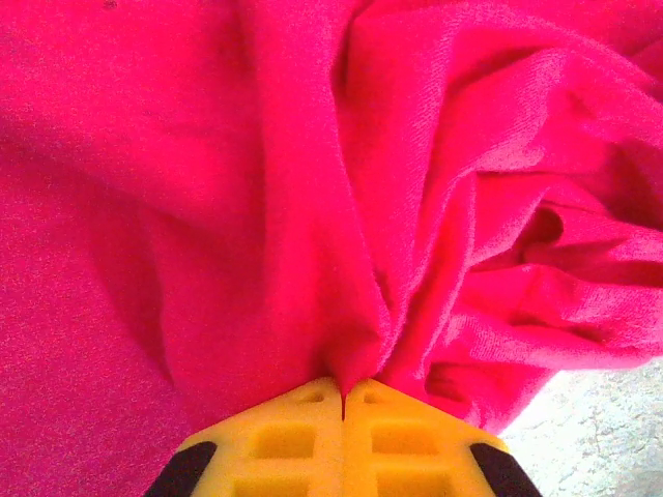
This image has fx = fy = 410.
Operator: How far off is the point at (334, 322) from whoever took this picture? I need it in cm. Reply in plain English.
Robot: Measured from the camera, the point at (334, 322) is 8.6 centimetres away.
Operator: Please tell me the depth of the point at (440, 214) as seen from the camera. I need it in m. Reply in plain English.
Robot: In camera coordinates, the point at (440, 214) has a depth of 0.092 metres.
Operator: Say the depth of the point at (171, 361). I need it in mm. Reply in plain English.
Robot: The point at (171, 361) is at a depth of 95 millimetres.
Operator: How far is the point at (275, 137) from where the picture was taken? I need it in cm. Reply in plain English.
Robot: The z-distance from the camera to the point at (275, 137) is 8.4 centimetres.
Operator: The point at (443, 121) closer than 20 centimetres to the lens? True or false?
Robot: True.
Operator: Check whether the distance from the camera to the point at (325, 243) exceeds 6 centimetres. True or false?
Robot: True.
